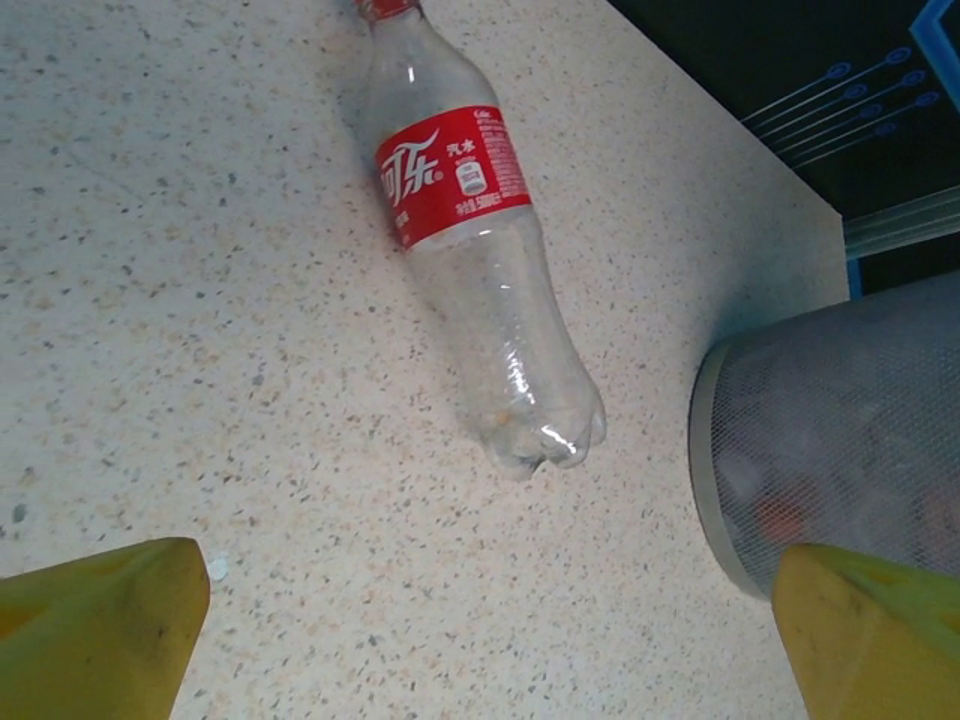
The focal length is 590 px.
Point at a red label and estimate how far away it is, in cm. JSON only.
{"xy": [447, 168], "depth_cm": 24.2}
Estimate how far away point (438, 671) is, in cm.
25.9
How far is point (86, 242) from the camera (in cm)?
20.2
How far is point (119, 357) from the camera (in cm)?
20.2
